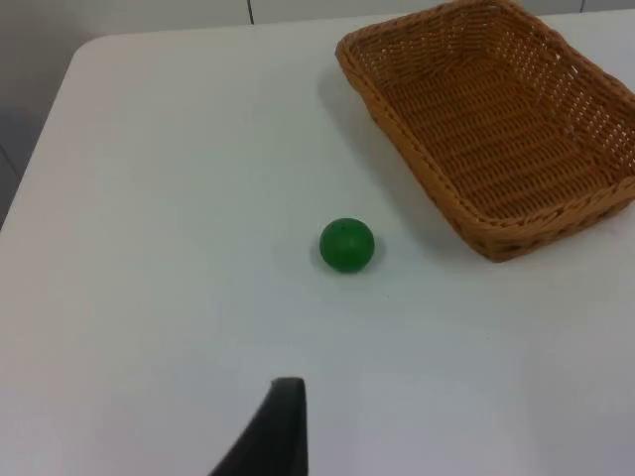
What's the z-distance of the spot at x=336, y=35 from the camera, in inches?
The spot at x=336, y=35 sits about 28.4 inches away.
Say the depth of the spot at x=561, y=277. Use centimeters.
The spot at x=561, y=277 sits about 47.7 centimeters away.
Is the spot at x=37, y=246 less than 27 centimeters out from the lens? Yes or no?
no
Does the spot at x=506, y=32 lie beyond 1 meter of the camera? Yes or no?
no
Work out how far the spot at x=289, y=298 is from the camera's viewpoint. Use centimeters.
That's 47.7 centimeters.
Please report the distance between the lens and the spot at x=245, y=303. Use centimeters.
Looks like 47.7 centimeters.
